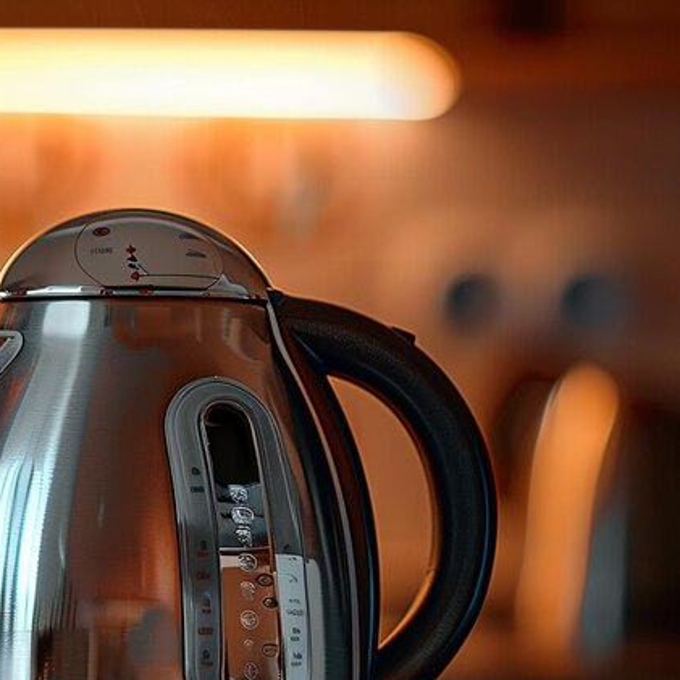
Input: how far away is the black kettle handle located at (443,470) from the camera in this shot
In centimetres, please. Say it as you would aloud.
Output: One hundred three centimetres.
